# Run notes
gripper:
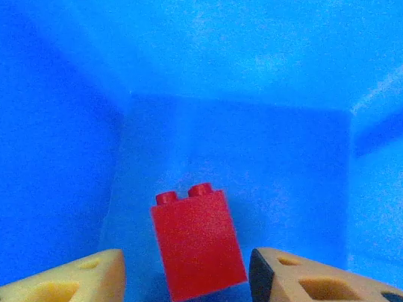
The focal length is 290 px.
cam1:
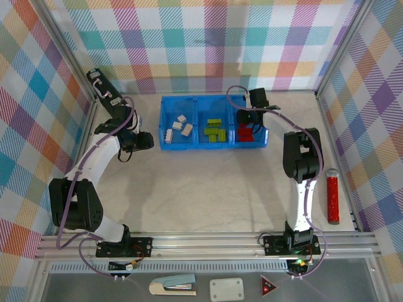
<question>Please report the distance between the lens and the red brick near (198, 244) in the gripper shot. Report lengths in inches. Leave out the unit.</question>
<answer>4.8</answer>
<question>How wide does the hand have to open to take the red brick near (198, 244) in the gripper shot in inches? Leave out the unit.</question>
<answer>1.3</answer>
